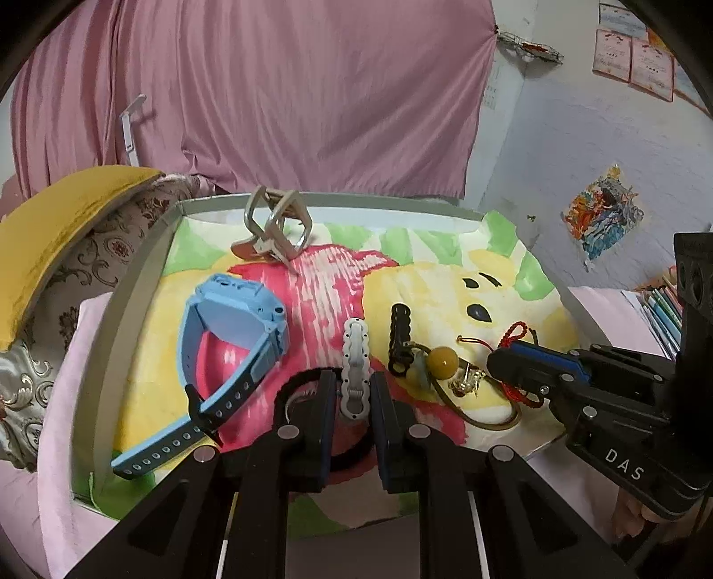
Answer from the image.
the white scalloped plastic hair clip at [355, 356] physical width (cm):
1.3
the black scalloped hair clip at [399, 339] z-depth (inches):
6.5
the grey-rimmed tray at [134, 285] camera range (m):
0.136
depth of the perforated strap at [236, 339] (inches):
5.3
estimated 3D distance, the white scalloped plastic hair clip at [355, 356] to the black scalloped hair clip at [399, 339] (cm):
4.2
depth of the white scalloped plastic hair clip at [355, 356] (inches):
5.2
